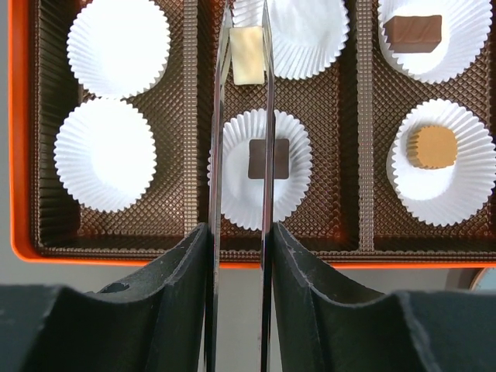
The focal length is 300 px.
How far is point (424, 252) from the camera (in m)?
0.173
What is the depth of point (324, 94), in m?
0.214
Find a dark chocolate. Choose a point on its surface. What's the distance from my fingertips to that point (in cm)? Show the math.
Where the fingertips would meet: at (240, 229), depth ≈ 14.9 cm
Dark chocolate: at (411, 34), depth ≈ 20.0 cm
Ahead = object depth - fingertip depth = 20.0 - 14.9 = 5.1 cm
Right of the fingertips ≈ 11.2 cm
Down from the fingertips ≈ -12.3 cm
Distance = √(ahead² + right² + down²) = √(5.1² + 11.2² + (-12.3)²) = 17.4 cm
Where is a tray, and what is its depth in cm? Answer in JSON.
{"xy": [352, 220], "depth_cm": 18.9}
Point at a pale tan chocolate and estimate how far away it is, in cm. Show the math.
Position in the image: (432, 145)
Opposite edges: (407, 147), (456, 147)
Apparent span = 456 - 407 = 49 px
Real span ≈ 3.0 cm
Depth = focal length × real span / apparent span = 300 × 3.0 / 49 = 18.4 cm
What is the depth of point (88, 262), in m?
0.177
